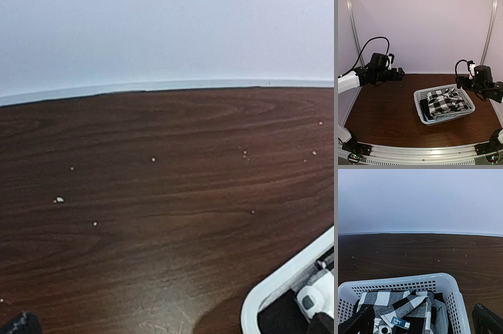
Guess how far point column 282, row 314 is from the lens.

11.9 in.

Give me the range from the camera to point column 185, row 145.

18.5 in.

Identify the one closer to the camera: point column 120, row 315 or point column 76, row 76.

Point column 120, row 315.

